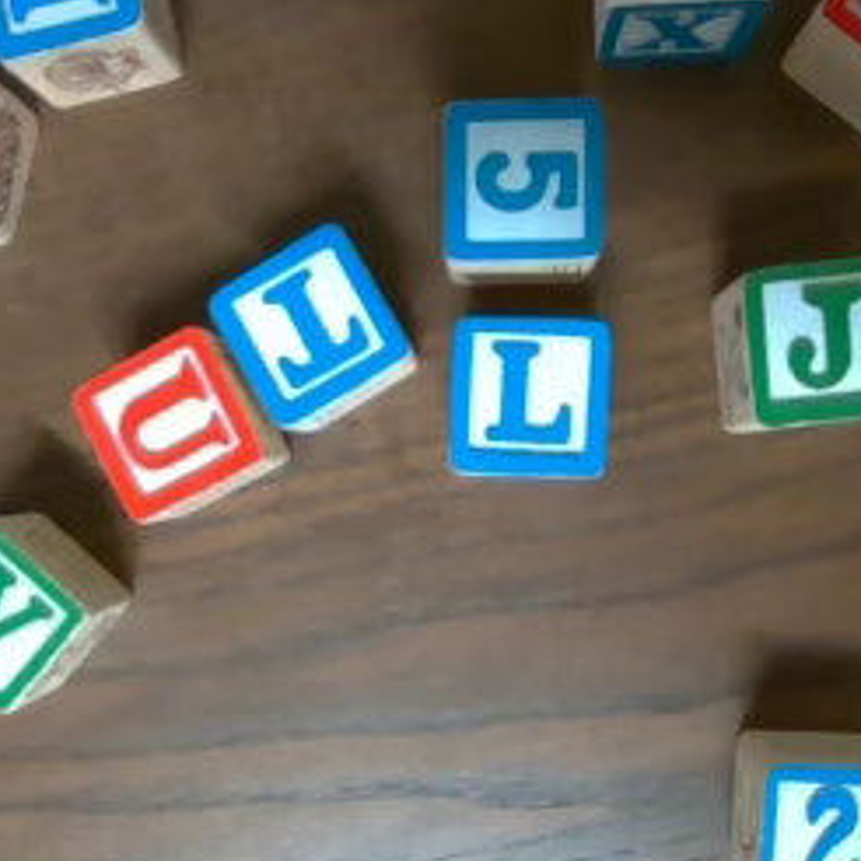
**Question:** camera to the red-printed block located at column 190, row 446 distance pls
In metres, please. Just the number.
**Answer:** 0.224

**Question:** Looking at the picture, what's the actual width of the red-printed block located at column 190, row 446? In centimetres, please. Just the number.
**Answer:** 3.3

